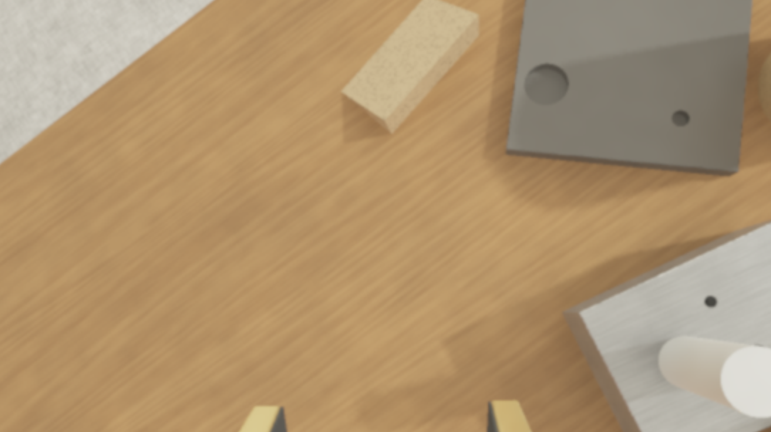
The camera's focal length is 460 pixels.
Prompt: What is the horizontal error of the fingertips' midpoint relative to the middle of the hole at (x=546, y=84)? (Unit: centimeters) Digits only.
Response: 19

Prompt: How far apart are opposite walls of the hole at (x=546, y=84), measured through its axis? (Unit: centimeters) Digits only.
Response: 3

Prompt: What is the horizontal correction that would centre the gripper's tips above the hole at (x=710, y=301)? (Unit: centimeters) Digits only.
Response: 14

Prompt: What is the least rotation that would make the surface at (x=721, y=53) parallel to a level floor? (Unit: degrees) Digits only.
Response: 0

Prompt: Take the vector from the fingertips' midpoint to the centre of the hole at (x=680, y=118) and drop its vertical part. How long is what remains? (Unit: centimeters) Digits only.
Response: 21

